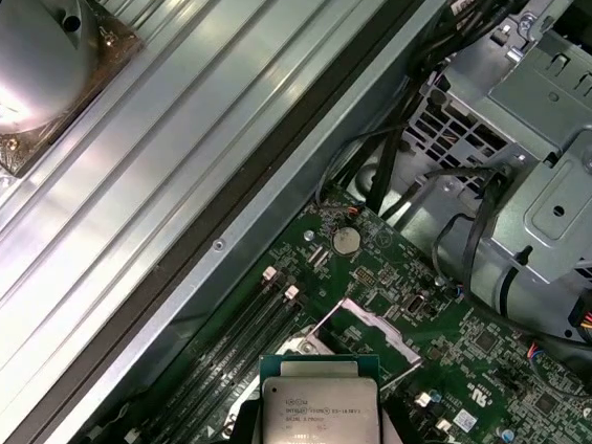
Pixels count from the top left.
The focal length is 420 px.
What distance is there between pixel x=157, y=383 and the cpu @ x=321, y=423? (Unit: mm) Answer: about 189 mm
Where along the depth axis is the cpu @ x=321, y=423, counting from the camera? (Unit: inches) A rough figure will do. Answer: about 6 in
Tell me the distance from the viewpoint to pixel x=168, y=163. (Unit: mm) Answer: about 351 mm
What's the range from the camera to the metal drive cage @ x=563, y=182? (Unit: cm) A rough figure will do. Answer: about 23 cm
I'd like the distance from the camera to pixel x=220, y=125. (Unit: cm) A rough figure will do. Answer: about 35 cm
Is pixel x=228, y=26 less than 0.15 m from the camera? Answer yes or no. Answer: no
